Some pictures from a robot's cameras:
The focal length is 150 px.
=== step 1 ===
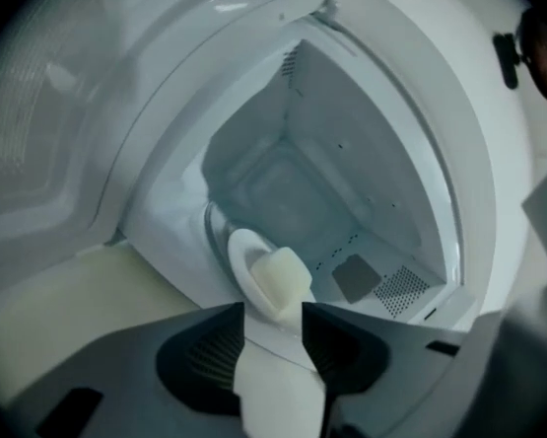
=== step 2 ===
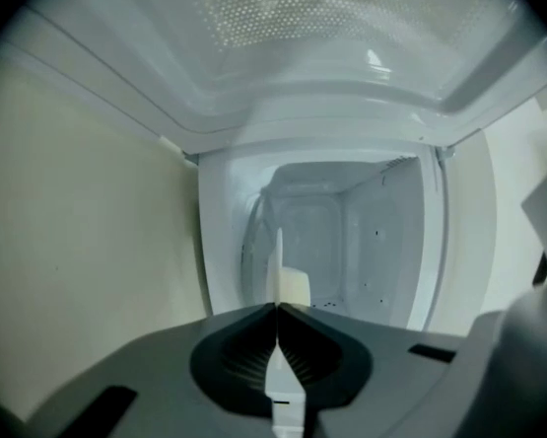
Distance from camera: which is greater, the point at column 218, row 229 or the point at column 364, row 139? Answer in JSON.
{"estimate": "point at column 218, row 229"}
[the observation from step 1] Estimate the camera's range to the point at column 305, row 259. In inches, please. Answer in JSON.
{"estimate_in": 12.2}
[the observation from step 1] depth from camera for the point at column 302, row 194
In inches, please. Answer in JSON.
{"estimate_in": 12.1}
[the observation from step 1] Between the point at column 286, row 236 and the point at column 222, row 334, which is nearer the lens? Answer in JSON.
{"estimate": "point at column 222, row 334"}
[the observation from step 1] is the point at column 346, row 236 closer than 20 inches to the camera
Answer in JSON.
{"estimate": true}
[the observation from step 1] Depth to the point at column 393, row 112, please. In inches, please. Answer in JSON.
{"estimate_in": 3.1}
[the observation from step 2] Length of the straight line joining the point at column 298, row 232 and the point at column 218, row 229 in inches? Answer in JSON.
{"estimate_in": 9.1}
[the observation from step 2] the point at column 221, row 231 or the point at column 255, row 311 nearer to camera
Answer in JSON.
{"estimate": "point at column 255, row 311"}
